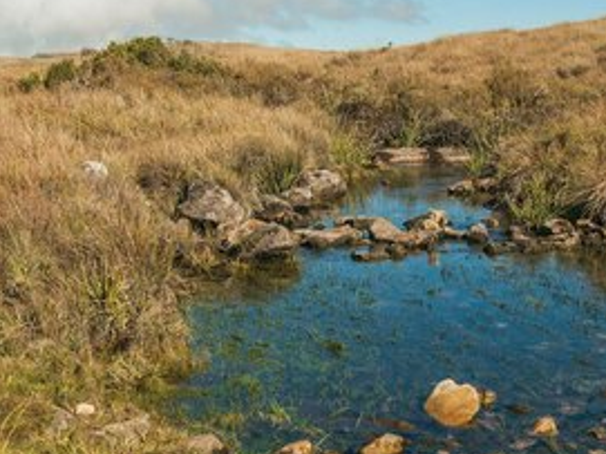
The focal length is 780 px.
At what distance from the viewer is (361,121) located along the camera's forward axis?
22.5 m

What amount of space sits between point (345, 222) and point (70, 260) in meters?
5.67

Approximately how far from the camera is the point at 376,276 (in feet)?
31.8

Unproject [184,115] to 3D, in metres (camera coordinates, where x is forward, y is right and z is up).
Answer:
(16.41, -2.44, 2.30)

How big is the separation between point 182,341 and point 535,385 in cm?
305

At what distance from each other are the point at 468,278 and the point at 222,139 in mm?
6142

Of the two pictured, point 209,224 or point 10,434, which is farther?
point 209,224

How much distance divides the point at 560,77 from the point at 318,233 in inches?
674

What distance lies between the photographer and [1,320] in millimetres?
6547

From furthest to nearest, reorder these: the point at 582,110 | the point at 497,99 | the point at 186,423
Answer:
the point at 497,99, the point at 582,110, the point at 186,423

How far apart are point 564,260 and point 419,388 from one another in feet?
16.6

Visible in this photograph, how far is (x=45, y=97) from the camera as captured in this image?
55.7 feet

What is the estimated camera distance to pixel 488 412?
570 centimetres

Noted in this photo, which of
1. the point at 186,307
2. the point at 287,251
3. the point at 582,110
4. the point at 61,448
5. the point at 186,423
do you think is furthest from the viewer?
the point at 582,110

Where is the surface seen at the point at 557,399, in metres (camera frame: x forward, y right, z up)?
(5.93, 2.00, -1.35)

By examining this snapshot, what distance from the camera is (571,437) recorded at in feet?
17.3

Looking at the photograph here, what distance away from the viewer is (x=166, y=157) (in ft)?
40.9

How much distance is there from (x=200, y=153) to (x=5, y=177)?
13.4 ft

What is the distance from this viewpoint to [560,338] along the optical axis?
733cm

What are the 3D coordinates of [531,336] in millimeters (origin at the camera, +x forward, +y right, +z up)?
(7398, 2223, -1069)

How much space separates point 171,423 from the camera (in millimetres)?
5475

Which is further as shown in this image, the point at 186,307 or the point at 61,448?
the point at 186,307

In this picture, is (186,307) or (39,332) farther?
(186,307)
